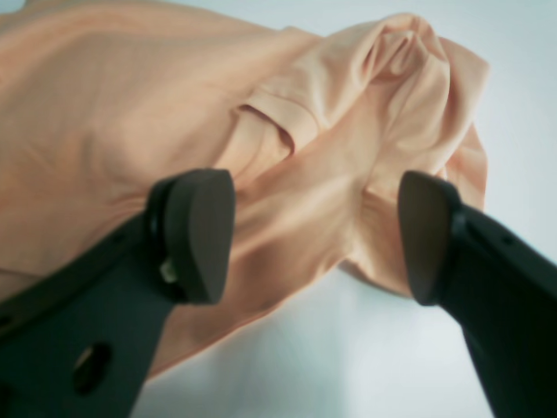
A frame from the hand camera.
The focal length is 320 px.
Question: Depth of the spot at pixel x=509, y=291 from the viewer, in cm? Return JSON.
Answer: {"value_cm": 5.9}

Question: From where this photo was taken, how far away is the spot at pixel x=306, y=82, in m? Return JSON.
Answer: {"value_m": 0.224}

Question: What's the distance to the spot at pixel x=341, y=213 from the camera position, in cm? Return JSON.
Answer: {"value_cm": 20.0}

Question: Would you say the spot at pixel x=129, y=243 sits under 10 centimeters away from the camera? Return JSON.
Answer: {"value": true}

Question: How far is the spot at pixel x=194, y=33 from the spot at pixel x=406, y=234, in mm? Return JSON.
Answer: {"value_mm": 238}

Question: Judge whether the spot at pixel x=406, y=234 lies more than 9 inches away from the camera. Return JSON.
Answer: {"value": false}

